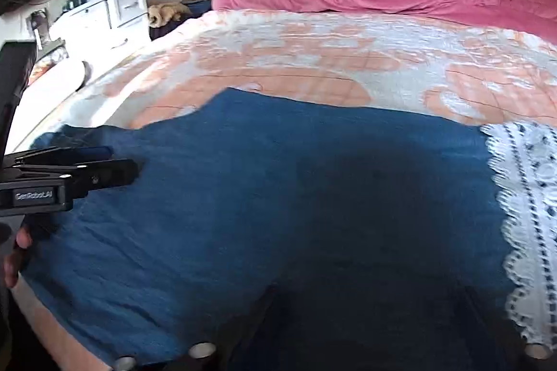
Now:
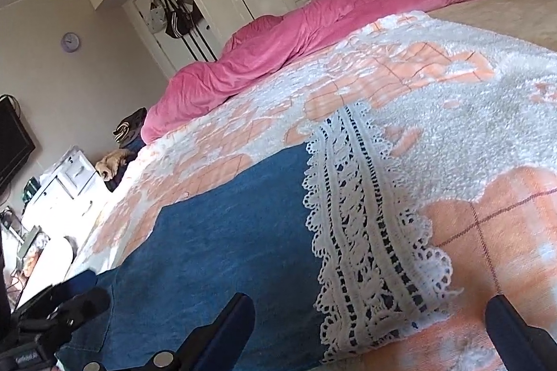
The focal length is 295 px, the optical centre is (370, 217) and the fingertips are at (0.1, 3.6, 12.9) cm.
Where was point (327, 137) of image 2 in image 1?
[515, 148]
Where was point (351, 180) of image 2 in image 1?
out of view
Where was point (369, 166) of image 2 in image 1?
out of view
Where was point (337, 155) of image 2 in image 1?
[546, 191]
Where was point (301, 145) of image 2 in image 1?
[473, 130]
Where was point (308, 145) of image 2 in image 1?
[491, 140]
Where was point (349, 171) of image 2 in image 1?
out of view
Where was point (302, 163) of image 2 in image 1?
[481, 159]
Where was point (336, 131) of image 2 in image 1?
[536, 152]
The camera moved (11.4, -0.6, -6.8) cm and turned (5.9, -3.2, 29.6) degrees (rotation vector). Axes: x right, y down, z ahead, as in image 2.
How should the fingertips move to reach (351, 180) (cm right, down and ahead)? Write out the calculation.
In image 1: out of view, so can't triangulate
Depth by eye: about 19.2 cm
Right of the camera = (x - centre x) * depth / focal length = (351 - 370) * 19.2 / 295 = -1.2 cm
Down from the camera = (y - centre y) * depth / focal length = (180 - 217) * 19.2 / 295 = -2.4 cm
Offset = (right, down, depth) - fingertips = (-1.2, -2.4, 19.2) - (0.1, 3.6, 12.9) = (-1.3, -6.0, 6.3) cm
Would closing now pinch that exact spot? no
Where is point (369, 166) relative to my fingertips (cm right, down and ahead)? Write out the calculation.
In image 1: out of view, so can't triangulate
Depth by eye: about 19.0 cm
Right of the camera = (x - centre x) * depth / focal length = (369 - 370) * 19.0 / 295 = -0.1 cm
Down from the camera = (y - centre y) * depth / focal length = (166 - 217) * 19.0 / 295 = -3.3 cm
Offset = (right, down, depth) - fingertips = (-0.1, -3.3, 19.0) - (0.1, 3.6, 12.9) = (-0.2, -6.9, 6.1) cm
Would closing now pinch that exact spot? no
